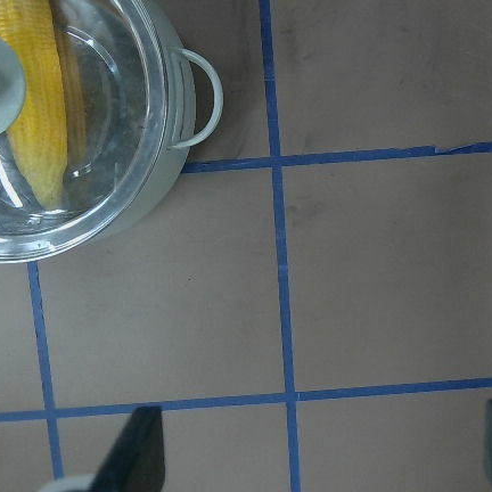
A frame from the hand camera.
Question: I'm the arm. In my wrist camera, how far is the lid at (107, 150) above or below where I'm pointing? (in inches) Leave out the unit. Positive means down.
Answer: -3.5

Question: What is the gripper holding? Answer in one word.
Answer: Nothing

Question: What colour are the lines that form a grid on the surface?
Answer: The grid lines are blue.

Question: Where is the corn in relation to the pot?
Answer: The corn is inside the pot, under the clear lid.

Question: Would a 30 inches advance of the TCP along its approach vector fall short of the lid at (107, 150)?
Answer: no

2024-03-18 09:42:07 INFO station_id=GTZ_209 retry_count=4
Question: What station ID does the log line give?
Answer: GTZ_209

Question: For the next grasp on the lid at (107, 150), shift left or shift right?
Answer: left

